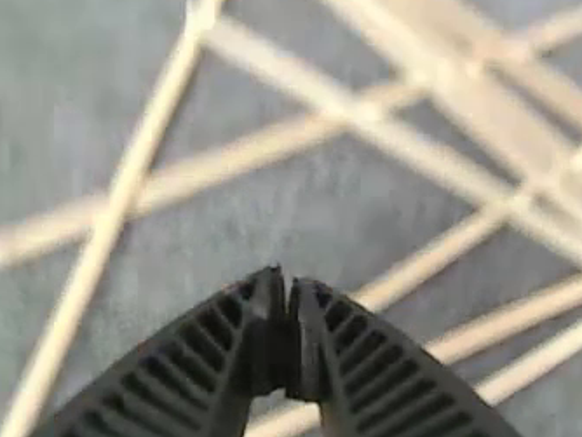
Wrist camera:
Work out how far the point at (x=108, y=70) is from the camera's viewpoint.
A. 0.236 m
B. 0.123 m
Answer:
A
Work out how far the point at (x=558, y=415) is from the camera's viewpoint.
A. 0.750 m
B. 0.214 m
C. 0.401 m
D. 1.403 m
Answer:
B
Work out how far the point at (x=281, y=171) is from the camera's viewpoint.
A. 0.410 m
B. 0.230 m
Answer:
B
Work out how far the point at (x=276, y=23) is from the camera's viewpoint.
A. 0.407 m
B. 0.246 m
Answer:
B
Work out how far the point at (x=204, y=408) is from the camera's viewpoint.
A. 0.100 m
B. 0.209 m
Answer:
A
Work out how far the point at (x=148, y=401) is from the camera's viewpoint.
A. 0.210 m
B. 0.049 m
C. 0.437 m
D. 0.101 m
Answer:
D
